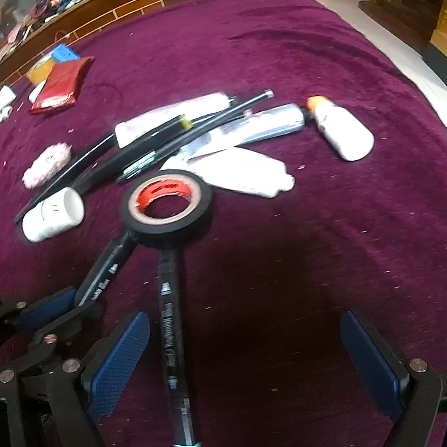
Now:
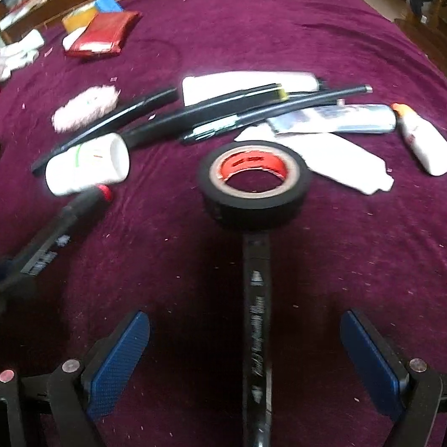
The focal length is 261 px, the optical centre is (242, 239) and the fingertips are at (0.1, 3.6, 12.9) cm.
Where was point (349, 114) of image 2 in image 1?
[249, 124]
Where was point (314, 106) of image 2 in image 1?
[220, 125]
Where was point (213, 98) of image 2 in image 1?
[133, 141]
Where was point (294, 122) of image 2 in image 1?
[199, 147]
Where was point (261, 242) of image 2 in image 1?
[170, 258]
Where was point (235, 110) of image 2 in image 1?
[152, 146]
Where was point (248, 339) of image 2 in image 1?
[163, 338]
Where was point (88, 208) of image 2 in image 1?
[58, 249]
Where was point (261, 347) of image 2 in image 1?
[172, 343]
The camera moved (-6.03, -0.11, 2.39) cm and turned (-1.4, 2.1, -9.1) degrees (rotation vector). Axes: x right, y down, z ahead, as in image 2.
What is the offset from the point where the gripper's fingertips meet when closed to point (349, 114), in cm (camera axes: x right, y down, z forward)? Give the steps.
Same point in image 1: (249, 124)
Lens distortion: too large to triangulate
Depth ≈ 15.5 cm
Right of the camera ≈ 7.4 cm
Down from the camera ≈ -8.7 cm
Offset = (right, down, depth) - fingertips = (7.4, -8.7, 15.5) - (0.1, 3.6, 12.9) = (7.3, -12.3, 2.6) cm
Between the fingers? no
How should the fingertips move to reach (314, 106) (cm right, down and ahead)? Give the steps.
Same point in image 1: (220, 125)
Lens distortion: too large to triangulate
Depth ≈ 16.2 cm
Right of the camera ≈ 5.1 cm
Down from the camera ≈ -9.4 cm
Offset = (right, down, depth) - fingertips = (5.1, -9.4, 16.2) - (0.1, 3.6, 12.9) = (5.0, -13.0, 3.3) cm
Between the fingers? no
